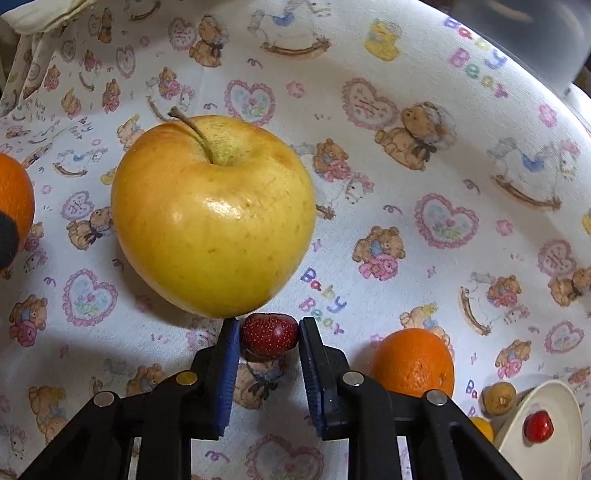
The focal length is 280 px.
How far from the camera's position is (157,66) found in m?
0.160

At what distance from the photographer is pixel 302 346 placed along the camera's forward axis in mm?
104

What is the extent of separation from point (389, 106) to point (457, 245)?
8.3cm

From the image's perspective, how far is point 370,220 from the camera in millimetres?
159

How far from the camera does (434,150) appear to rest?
117 millimetres

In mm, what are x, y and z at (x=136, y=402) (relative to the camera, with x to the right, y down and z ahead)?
(-47, 49, 64)

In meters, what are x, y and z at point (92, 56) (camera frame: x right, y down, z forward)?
(-0.194, -0.188, 0.176)

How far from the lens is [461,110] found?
96mm

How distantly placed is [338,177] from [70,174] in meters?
0.199

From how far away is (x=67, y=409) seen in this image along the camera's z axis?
8.0cm

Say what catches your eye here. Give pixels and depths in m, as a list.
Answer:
- strawberry (270, 331): 0.111 m

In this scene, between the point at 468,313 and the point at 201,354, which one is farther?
the point at 468,313

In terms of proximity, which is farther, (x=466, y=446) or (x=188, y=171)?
(x=188, y=171)

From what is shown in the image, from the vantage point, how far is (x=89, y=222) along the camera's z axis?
143 mm

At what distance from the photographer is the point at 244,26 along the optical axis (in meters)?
0.118

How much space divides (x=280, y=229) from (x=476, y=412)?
17.3 cm

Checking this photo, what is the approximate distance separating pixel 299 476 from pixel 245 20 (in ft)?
0.757

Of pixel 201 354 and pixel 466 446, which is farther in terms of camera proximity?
pixel 201 354
